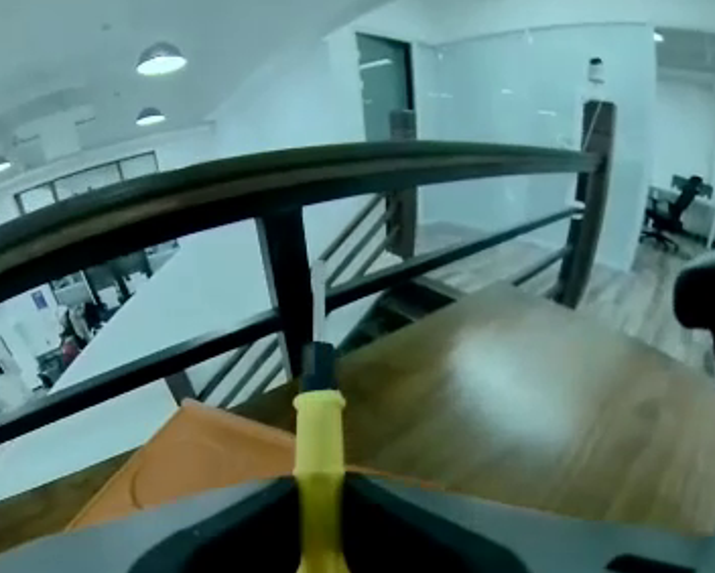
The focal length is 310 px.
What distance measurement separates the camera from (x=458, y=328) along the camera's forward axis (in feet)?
1.636

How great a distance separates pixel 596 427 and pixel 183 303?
1.879 m

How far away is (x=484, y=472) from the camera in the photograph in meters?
0.255

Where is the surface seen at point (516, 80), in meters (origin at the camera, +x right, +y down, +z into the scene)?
(1.823, -2.367, 3.080)

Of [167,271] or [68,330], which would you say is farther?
[68,330]

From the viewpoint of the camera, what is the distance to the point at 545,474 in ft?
0.805

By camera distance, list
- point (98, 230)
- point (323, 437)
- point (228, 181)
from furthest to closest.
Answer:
point (228, 181) > point (98, 230) > point (323, 437)

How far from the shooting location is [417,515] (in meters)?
0.066

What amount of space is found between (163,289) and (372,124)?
9.287ft

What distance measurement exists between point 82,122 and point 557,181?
6186 mm

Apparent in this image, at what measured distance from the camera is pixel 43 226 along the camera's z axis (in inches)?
7.80

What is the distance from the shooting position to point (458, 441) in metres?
0.292

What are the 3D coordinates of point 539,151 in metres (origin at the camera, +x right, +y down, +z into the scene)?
(0.487, -0.370, 0.760)

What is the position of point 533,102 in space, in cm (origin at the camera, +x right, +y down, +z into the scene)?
(196.8, -208.4, 305.9)

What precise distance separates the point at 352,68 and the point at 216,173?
135.91 inches

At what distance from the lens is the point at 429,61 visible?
3.533 metres

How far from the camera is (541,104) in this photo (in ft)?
9.885

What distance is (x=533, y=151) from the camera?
733mm

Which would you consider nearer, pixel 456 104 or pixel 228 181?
pixel 228 181

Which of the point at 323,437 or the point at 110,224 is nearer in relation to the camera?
the point at 323,437

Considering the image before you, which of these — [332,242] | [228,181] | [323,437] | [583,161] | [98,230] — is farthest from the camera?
[332,242]

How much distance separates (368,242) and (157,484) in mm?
2450

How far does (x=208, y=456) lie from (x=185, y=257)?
185.9 centimetres
